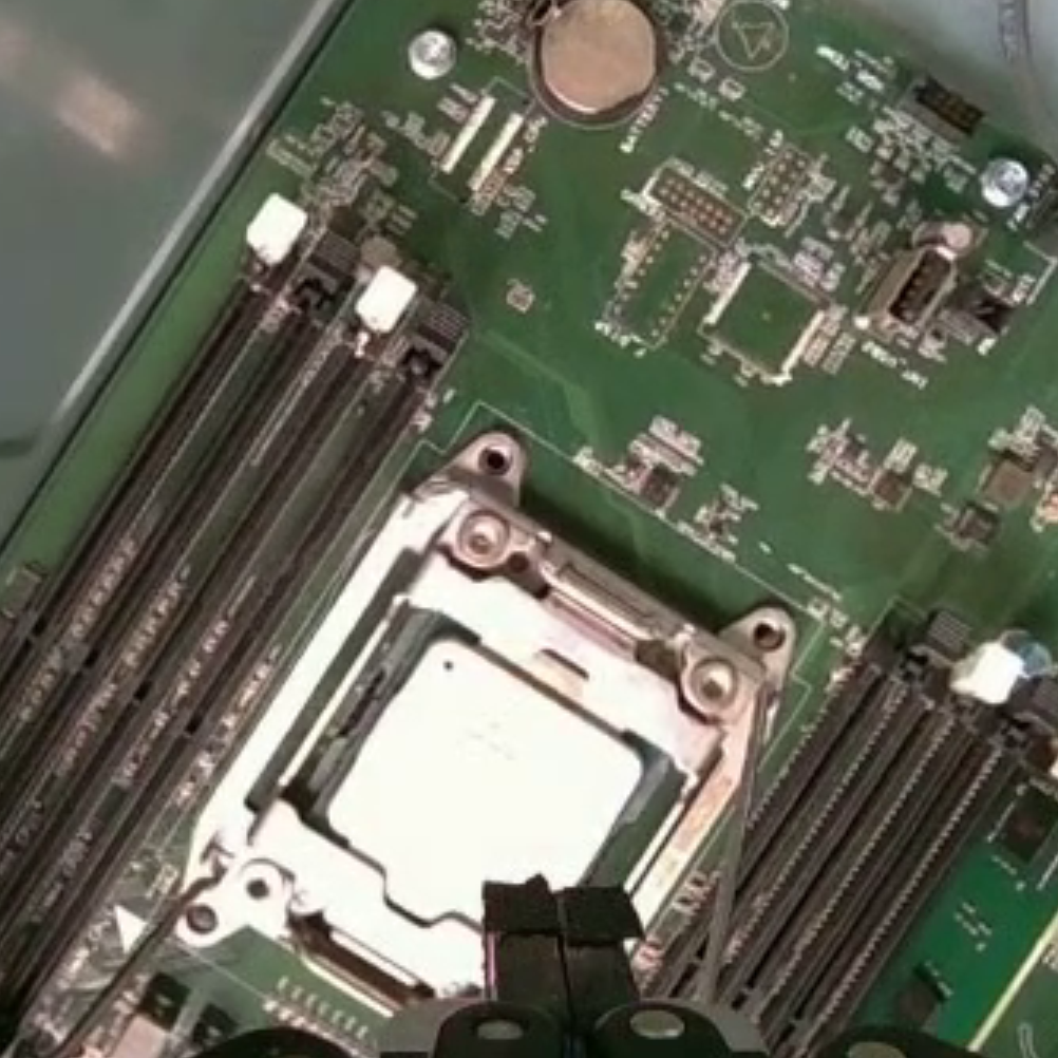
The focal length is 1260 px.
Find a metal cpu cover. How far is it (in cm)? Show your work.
Location: (492, 714)
Edge pixels: (353, 983), (612, 574)
Size in the image = √((612 − 353)² + (983 − 574)²) = 484 px
Real size ≈ 8.3 cm
Distance = focal length × real size / size in the image = 1260 × 8.3 / 484 = 21.6 cm
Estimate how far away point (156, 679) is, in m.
0.212
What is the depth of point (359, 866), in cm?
21.0
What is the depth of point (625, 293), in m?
0.215
